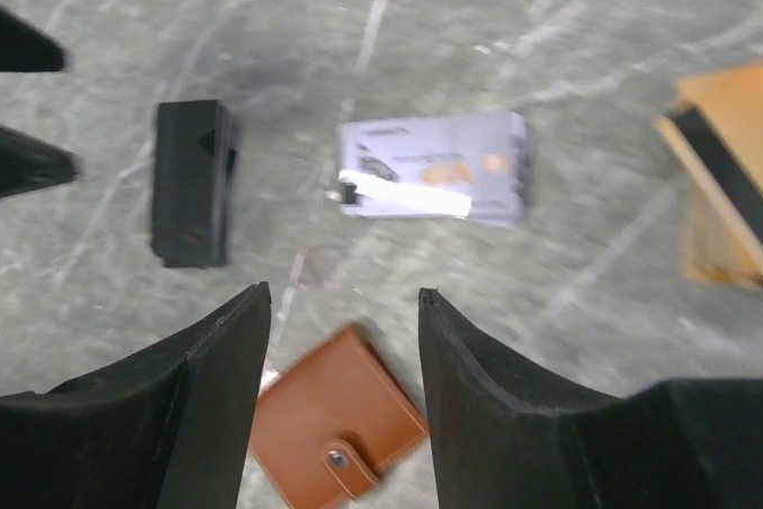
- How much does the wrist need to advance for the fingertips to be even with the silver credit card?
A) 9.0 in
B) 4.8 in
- B)
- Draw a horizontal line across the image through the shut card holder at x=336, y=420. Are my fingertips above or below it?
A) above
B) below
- A)
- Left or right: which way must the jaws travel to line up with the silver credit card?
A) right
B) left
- A)
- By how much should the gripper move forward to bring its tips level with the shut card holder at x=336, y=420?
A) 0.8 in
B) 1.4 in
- A)
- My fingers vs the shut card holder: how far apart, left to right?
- 0.3 in left
